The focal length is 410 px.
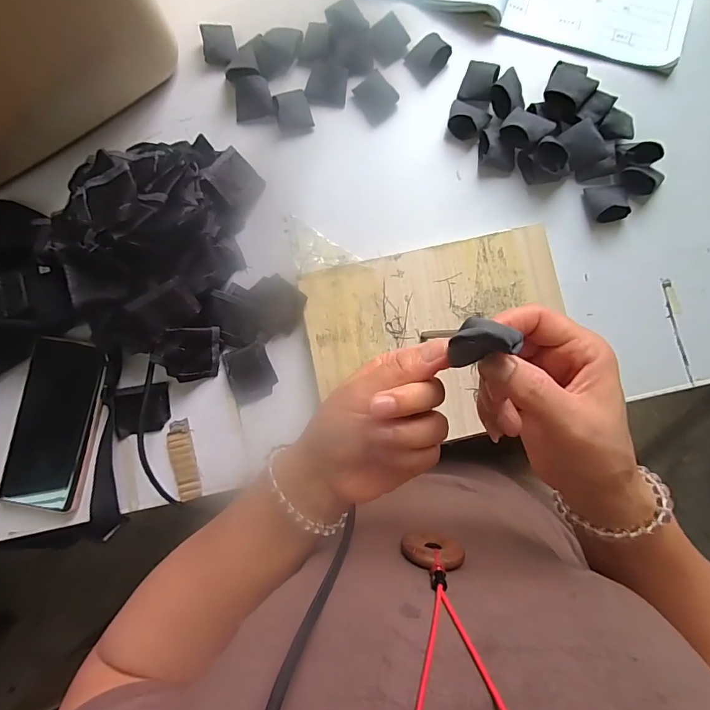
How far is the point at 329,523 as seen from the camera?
26.5cm

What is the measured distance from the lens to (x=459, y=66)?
1.408 feet

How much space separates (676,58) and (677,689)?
0.535 metres

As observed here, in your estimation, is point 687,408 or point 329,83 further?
point 687,408

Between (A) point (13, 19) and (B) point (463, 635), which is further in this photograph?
(A) point (13, 19)

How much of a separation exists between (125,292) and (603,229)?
18.16 inches

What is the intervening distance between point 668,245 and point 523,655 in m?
0.410

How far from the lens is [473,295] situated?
0.394 metres

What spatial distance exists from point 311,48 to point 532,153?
257 mm

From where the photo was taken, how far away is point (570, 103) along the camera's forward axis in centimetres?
39.8

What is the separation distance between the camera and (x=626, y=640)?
0.191 meters

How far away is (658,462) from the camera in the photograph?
110.1 centimetres

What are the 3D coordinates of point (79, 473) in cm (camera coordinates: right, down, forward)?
(-27.0, 11.5, 41.8)

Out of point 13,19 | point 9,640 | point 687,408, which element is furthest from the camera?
point 9,640

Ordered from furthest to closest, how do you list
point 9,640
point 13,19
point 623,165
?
point 9,640, point 623,165, point 13,19

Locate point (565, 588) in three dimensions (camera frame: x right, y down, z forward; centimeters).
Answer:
(10.9, 12.0, 21.4)

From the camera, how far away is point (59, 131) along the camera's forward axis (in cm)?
42.8

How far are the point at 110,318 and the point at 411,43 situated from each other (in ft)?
1.359

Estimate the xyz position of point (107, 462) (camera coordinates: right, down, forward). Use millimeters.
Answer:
(-240, 103, 412)

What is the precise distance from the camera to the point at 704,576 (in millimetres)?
258

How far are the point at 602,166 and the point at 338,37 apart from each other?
0.305 meters

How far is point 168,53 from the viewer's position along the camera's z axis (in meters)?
0.417

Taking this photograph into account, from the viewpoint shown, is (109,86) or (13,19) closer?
(13,19)
